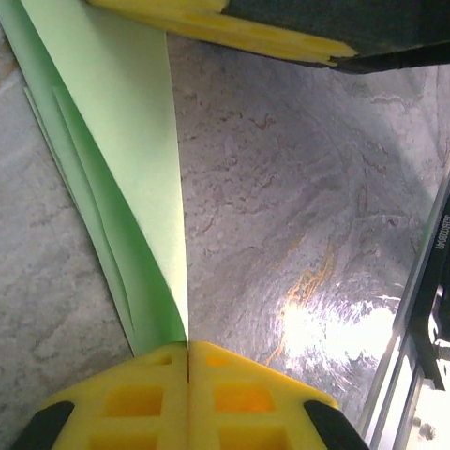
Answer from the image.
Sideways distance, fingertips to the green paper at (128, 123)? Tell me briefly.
About 1.4 cm left.
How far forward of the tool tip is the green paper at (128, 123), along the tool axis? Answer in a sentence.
It's 2.4 cm.
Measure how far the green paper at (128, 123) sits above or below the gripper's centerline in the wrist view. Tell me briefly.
Just 5.5 cm up.
